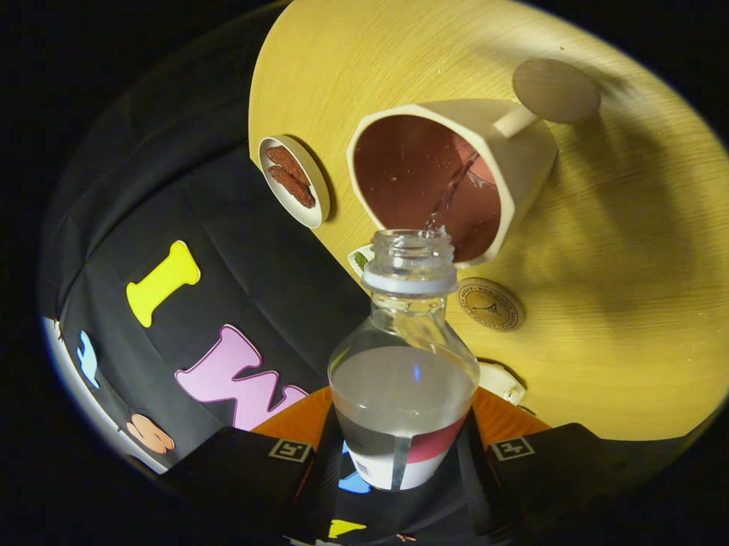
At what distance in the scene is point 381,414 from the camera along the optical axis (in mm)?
72

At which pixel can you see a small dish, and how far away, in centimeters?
(294, 182), 39.2 centimeters

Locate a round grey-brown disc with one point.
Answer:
[556, 91]

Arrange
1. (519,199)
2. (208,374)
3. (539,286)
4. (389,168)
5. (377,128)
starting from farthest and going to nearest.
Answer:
1. (208,374)
2. (539,286)
3. (389,168)
4. (377,128)
5. (519,199)

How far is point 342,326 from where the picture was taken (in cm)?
63.4

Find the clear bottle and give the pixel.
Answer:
(404, 364)

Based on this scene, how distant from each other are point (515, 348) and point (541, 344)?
0.176 ft

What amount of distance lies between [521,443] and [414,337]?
6.0cm

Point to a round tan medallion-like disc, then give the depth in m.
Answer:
[490,305], 0.260 m

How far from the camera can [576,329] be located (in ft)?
0.592

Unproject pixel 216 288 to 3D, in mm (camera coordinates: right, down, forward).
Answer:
(-415, 43, 600)

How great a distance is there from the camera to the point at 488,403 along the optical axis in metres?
0.091

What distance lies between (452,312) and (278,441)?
327 millimetres

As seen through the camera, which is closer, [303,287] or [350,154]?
[350,154]

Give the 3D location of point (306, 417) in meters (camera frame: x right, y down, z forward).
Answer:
(-0.030, 0.074, 0.093)

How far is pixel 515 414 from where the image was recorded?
77 millimetres

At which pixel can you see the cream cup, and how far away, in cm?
(443,178), 14.9 cm

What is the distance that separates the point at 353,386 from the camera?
8.0 centimetres

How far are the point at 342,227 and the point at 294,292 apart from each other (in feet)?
0.958

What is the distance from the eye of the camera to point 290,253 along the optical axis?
662 mm

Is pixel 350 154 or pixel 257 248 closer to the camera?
pixel 350 154

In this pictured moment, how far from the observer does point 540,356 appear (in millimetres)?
253
